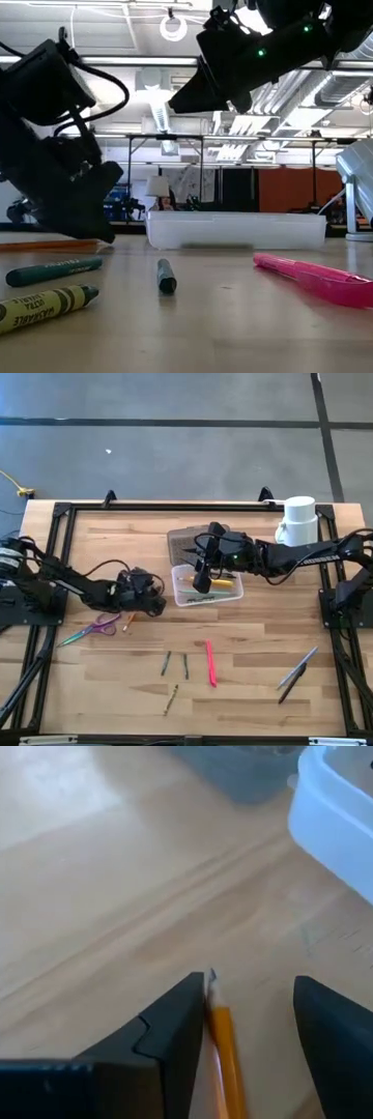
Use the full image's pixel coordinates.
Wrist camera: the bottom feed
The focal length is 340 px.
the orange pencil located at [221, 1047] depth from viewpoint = 109 millimeters
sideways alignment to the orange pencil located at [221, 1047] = 11 millimeters to the left
